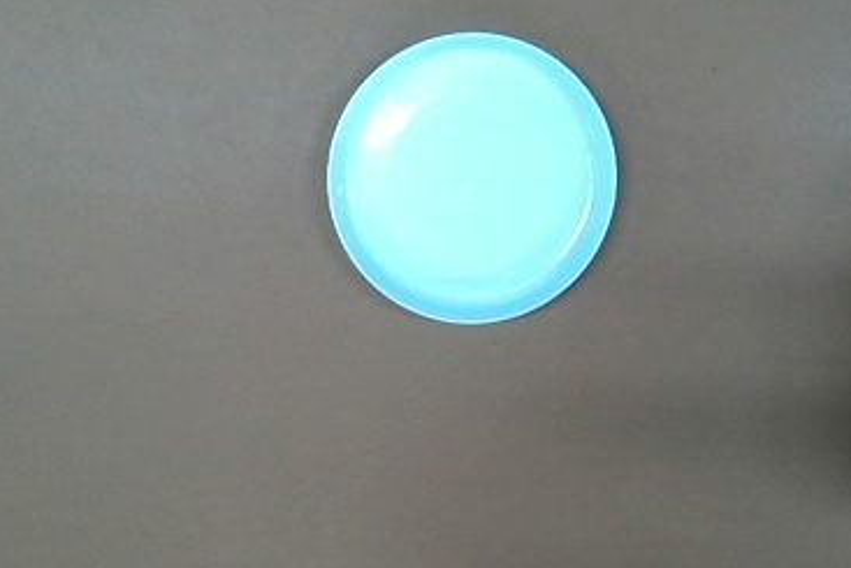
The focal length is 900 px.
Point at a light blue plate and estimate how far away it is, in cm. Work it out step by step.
Location: (471, 151)
Edge pixels: (471, 33), (471, 323)
Apparent span = 323 − 33 = 290 px
Physical span ≈ 18.6 cm
Distance from the camera = focal length × physical span / apparent span = 900 × 18.6 / 290 = 57.7 cm
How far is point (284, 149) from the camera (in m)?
0.599
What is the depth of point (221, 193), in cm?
60.6
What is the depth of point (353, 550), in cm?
63.5
